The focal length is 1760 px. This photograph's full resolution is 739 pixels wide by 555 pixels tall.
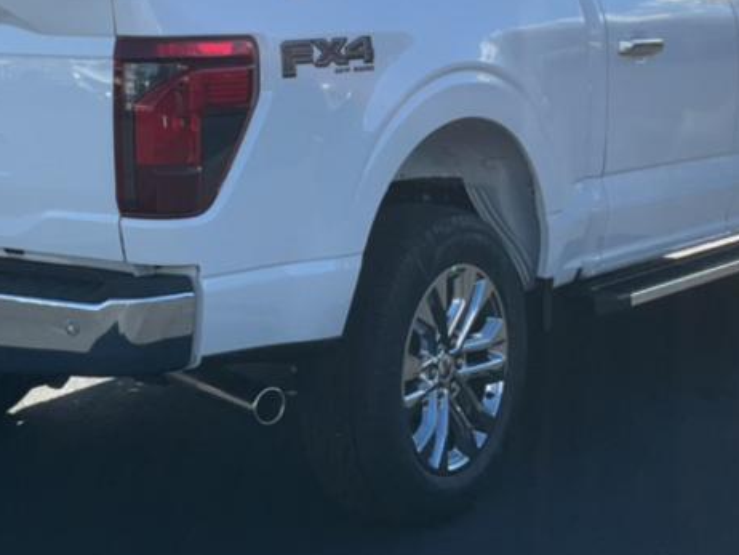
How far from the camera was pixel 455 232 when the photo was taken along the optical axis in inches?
193

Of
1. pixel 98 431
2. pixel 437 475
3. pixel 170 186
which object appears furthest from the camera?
pixel 98 431

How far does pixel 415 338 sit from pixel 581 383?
1.89 meters

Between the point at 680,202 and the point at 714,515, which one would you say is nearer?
the point at 714,515

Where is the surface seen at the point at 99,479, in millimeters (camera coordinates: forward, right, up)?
(5374, -822, -614)

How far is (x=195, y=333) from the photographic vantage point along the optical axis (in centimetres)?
409

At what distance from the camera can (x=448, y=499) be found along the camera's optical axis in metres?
4.93

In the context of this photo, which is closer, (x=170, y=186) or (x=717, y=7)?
(x=170, y=186)

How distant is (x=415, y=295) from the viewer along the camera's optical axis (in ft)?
15.5

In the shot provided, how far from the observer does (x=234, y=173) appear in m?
4.09

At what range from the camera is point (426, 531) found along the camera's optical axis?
194 inches

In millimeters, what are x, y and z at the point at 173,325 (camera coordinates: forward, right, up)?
(4035, -450, -110)

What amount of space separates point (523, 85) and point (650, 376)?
1.90m

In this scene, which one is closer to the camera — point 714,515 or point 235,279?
point 235,279

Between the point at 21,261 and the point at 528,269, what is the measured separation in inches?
73.5

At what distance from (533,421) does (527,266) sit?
2.54ft

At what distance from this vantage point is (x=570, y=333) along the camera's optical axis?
24.7 feet

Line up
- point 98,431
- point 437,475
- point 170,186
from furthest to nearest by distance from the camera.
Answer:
point 98,431
point 437,475
point 170,186

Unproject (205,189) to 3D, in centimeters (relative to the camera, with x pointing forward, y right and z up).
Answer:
(404, -38, 20)

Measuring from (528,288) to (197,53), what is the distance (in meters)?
1.87

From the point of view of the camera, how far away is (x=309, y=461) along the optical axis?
479cm

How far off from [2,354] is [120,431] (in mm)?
1817

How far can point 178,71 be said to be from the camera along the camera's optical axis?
3976mm
